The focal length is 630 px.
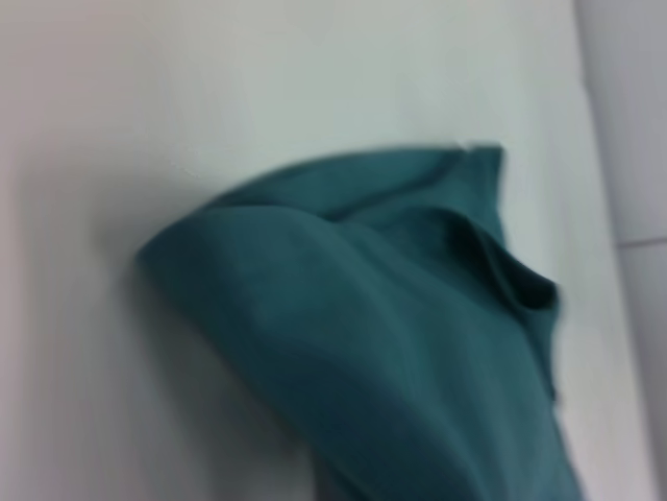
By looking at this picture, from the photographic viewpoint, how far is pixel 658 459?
0.747 meters

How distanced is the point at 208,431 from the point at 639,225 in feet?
2.408

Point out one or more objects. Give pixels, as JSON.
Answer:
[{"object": "shirt", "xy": [396, 334]}]

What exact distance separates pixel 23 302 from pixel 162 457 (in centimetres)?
5.8

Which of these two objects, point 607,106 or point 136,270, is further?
point 607,106

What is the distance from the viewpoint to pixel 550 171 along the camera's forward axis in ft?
1.883

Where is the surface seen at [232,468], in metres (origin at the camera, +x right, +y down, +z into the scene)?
(-0.029, 0.066, 0.199)

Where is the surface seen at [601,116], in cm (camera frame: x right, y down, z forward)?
(34.7, -17.5, 81.0)

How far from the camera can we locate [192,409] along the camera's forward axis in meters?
0.190

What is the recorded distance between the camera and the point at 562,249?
0.560 metres

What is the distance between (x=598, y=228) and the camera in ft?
2.277

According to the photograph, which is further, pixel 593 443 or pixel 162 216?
pixel 593 443

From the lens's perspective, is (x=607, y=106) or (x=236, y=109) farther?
(x=607, y=106)

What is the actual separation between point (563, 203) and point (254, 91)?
0.427m

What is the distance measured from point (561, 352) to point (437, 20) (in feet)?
0.891

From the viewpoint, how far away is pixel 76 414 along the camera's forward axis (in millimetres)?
160

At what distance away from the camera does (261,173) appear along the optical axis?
0.236 meters

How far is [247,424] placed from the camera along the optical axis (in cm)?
20.8
